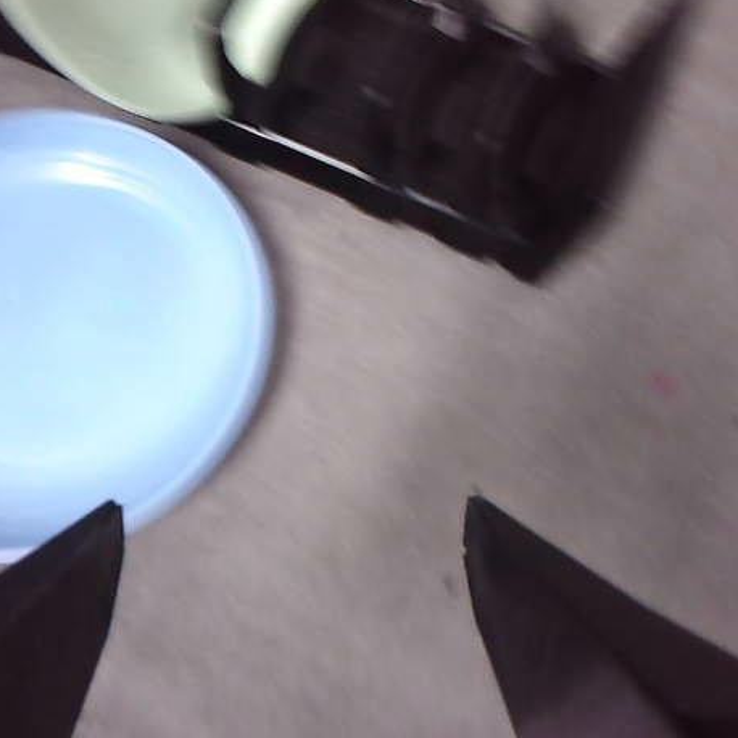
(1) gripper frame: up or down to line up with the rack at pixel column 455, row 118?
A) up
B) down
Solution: A) up
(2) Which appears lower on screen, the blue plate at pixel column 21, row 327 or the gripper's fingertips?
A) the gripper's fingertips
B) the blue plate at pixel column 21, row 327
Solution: A) the gripper's fingertips
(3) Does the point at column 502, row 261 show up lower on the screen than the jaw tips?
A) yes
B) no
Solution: B) no
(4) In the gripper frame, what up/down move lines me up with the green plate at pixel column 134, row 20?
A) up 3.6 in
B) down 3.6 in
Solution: A) up 3.6 in
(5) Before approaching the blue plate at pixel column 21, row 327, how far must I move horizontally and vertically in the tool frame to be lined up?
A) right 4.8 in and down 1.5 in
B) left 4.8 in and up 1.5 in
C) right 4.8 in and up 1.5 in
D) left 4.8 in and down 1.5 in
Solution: D) left 4.8 in and down 1.5 in
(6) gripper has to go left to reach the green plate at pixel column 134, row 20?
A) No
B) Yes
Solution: B) Yes
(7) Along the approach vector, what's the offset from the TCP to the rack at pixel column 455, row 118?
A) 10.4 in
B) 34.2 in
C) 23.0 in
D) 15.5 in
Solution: A) 10.4 in
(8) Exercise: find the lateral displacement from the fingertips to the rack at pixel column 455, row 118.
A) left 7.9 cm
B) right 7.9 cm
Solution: B) right 7.9 cm
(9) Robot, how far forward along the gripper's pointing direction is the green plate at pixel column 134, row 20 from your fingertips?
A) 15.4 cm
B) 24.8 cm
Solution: B) 24.8 cm
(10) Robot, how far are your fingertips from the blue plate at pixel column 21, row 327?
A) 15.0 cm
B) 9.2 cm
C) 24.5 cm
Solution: C) 24.5 cm
